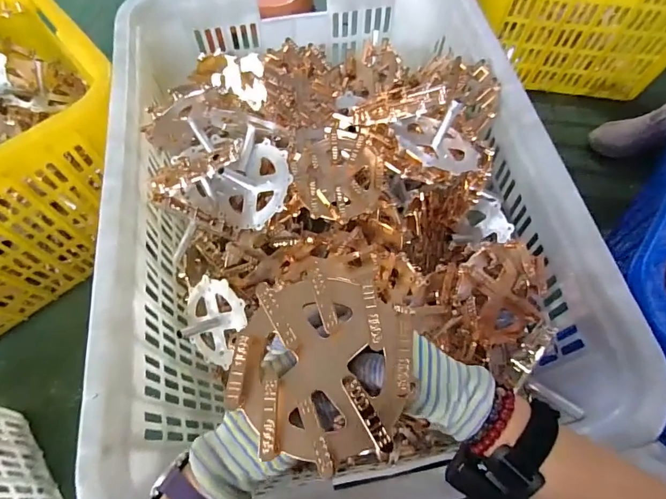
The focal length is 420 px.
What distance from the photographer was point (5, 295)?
2.627 feet

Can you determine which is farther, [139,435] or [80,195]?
[80,195]

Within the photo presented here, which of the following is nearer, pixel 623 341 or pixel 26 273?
pixel 623 341

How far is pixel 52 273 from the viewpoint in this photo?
0.832 meters

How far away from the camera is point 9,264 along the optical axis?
0.727 m

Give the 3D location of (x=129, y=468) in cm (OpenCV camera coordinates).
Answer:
(-20.1, 21.6, 41.3)

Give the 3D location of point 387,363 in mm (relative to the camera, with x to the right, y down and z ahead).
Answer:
(40, 83, 305)

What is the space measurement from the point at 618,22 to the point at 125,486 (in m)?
1.201

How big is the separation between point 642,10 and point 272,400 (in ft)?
3.556

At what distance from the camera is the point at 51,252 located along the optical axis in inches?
30.61

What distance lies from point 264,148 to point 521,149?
1.208ft

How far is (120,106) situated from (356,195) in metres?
0.352

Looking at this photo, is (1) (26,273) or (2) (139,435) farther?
(1) (26,273)

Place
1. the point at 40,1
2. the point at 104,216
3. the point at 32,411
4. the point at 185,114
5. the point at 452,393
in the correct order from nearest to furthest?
the point at 452,393, the point at 104,216, the point at 185,114, the point at 40,1, the point at 32,411

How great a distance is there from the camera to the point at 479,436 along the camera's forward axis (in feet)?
1.043

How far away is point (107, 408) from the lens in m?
0.407

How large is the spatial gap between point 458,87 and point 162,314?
22.08 inches

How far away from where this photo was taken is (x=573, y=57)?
1.010 metres

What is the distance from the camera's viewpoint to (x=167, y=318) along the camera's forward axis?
0.606 m

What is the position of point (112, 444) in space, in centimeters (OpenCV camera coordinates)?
(-21.2, 18.8, 40.3)

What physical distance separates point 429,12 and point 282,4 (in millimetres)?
444

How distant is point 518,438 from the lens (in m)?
0.311

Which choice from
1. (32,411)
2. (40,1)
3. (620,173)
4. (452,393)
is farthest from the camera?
(620,173)
